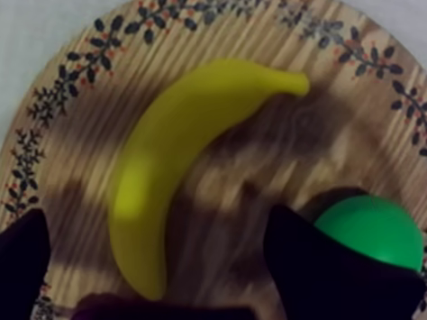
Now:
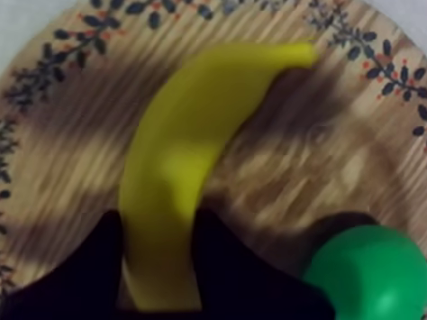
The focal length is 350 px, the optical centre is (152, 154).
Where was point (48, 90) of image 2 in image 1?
[65, 105]
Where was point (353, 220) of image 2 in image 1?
[346, 194]
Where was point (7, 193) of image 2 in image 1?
[35, 198]
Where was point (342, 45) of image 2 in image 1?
[313, 36]
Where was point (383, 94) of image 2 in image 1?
[357, 75]
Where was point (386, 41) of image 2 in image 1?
[352, 28]
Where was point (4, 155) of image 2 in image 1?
[30, 165]
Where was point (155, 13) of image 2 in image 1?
[149, 30]
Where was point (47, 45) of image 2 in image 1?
[61, 66]
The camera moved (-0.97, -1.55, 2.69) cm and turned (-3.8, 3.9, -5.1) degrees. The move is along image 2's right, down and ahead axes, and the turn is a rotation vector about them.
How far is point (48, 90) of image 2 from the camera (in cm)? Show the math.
Match in image 1: (65, 105)
Lens distortion: too large to triangulate
Depth by eye ≈ 16.7 cm
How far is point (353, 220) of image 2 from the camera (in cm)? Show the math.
Match in image 1: (346, 194)
Lens distortion: too large to triangulate
Depth by eye ≈ 17.0 cm
